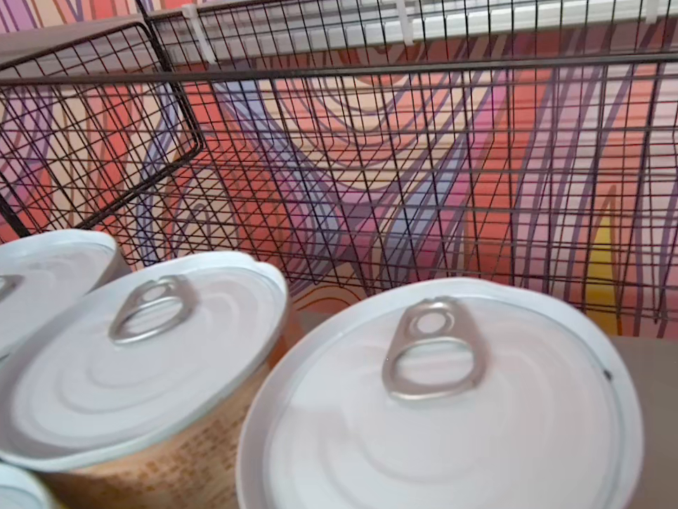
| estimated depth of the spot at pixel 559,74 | 30.4 cm |
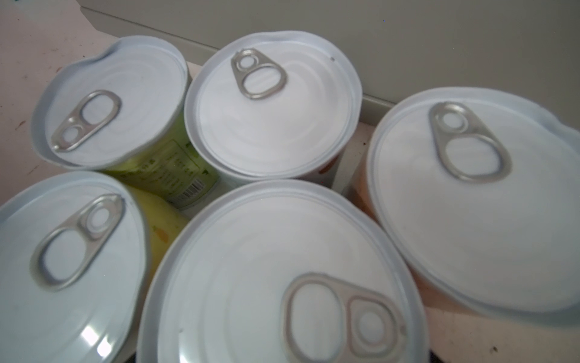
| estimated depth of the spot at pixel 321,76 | 8.8 cm |
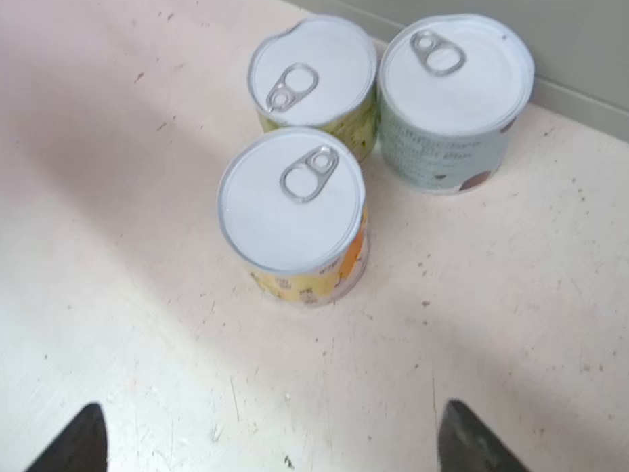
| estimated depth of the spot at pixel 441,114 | 23.2 cm |
